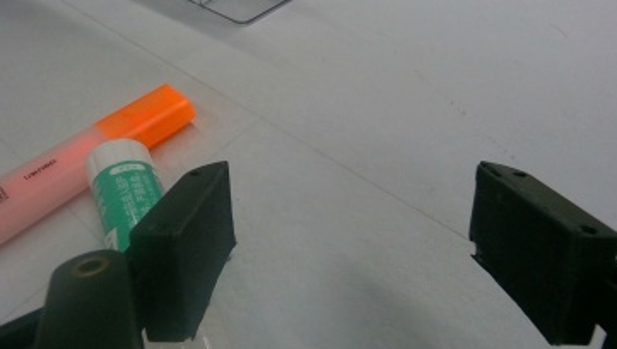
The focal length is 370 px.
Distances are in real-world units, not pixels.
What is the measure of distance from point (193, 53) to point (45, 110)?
8.6cm

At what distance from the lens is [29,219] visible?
5.91 inches

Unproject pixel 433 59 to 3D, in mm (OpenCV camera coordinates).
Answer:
(77, -72, 226)

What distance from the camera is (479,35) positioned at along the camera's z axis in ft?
0.797

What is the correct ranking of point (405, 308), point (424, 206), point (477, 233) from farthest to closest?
1. point (424, 206)
2. point (405, 308)
3. point (477, 233)

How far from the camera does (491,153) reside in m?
0.179

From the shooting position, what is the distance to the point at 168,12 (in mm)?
262

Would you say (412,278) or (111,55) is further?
(111,55)

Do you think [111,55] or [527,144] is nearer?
[527,144]

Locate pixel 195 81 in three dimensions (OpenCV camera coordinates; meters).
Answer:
(-0.065, -0.054, 0.214)

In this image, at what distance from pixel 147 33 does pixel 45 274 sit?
168mm

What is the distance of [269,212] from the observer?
6.27 inches

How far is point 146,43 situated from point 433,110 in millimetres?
184

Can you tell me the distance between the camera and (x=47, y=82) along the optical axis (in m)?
0.215

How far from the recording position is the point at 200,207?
77mm

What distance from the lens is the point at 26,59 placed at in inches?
9.06

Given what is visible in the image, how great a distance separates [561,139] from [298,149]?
0.441 feet

